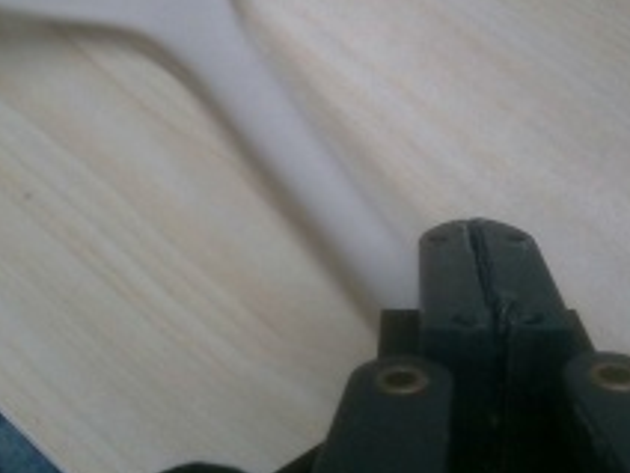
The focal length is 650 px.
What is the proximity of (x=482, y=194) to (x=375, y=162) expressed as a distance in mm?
30

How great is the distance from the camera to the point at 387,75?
0.173 meters

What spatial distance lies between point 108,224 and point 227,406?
5.9 cm

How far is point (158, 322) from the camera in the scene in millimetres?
178

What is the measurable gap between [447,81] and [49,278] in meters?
0.120

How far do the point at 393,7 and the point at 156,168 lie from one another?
79 millimetres

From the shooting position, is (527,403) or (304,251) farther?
(304,251)

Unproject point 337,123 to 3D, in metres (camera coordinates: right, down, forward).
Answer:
(0.006, -0.030, 0.175)

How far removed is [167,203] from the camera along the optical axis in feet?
0.601

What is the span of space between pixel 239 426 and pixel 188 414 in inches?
0.53

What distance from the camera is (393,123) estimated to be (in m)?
0.172

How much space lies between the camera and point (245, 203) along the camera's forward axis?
17.9cm

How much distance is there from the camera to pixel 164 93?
7.40 inches

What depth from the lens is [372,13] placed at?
0.177 m

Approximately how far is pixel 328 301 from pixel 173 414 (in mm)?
49

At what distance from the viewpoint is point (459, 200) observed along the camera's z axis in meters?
0.166

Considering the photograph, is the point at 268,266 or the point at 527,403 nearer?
the point at 527,403

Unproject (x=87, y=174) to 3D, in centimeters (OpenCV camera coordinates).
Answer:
(-6.2, -1.7, 18.9)

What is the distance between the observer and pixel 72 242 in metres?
0.186

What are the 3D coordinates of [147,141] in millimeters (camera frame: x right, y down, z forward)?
(-45, -26, 187)
